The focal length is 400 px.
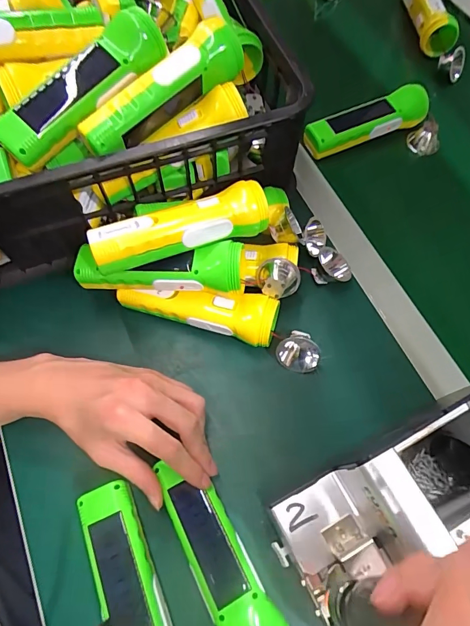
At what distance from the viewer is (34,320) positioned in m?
0.426

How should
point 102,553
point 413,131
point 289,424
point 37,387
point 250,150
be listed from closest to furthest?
1. point 102,553
2. point 37,387
3. point 289,424
4. point 250,150
5. point 413,131

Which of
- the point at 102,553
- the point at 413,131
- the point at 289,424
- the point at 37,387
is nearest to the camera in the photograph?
the point at 102,553

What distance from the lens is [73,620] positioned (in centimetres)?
32.1

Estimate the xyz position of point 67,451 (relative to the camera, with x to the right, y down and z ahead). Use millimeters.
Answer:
(-163, 135, 386)

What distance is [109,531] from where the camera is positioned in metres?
0.319

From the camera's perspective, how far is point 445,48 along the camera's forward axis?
0.604m

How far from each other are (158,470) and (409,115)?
1.739 ft

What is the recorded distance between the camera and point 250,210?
0.380 meters

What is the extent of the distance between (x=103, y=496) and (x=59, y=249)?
25.8 cm

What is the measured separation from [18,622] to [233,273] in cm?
39.8

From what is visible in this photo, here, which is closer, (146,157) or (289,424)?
(146,157)

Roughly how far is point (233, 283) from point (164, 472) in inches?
6.97

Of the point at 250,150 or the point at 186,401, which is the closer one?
the point at 186,401

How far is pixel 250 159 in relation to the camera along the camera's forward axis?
1.474ft

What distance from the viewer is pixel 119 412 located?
307 mm

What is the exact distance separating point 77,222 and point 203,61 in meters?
0.190

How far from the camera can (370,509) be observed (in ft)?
0.914

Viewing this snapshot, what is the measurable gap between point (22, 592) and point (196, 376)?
0.284 metres

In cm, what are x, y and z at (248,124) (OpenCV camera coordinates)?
(1.2, -17.1, 35.9)

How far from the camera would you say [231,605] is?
294 mm

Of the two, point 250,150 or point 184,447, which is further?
point 250,150

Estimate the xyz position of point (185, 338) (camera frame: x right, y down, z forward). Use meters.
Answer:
(-0.052, 0.026, 0.418)
